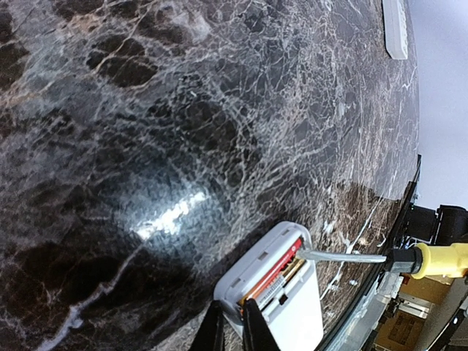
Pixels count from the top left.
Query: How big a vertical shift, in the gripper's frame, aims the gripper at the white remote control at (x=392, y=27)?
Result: That's 15.2 centimeters up, gripper frame.
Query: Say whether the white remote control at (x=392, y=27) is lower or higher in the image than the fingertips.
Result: The white remote control at (x=392, y=27) is higher in the image.
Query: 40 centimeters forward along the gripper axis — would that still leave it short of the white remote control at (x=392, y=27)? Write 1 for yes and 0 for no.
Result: 0
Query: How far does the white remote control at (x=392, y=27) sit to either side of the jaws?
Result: Just about 16.9 centimeters right.
